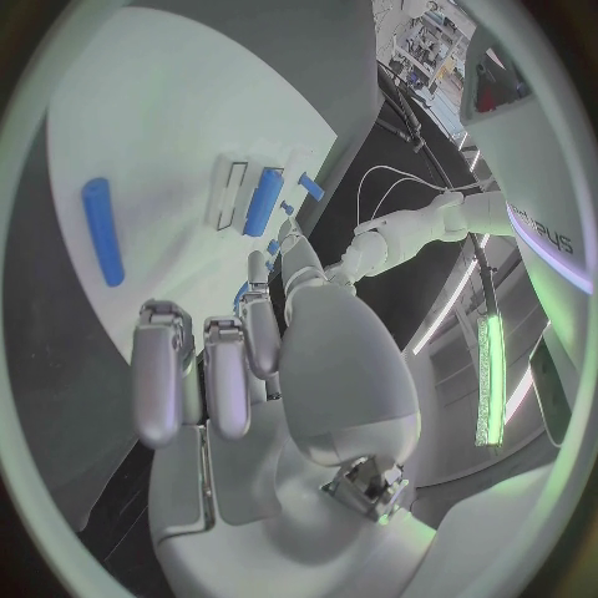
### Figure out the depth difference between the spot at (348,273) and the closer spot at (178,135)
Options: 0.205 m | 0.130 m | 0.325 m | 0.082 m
0.325 m

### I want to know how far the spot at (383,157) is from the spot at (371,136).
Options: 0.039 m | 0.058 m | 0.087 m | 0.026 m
0.087 m

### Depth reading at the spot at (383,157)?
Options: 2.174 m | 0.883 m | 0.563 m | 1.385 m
0.563 m

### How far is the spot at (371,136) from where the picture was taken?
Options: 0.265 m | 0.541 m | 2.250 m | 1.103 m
0.541 m

